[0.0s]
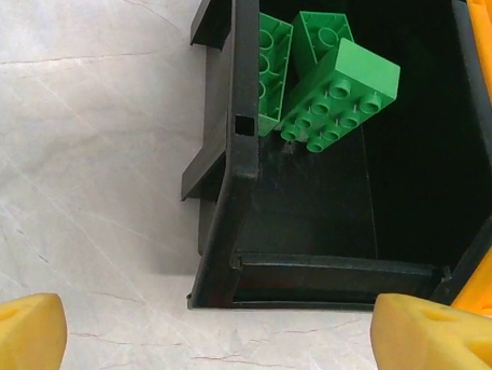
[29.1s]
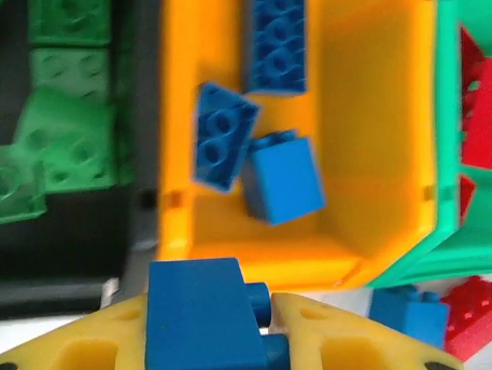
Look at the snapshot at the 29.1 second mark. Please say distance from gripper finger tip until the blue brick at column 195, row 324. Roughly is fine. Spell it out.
one inch
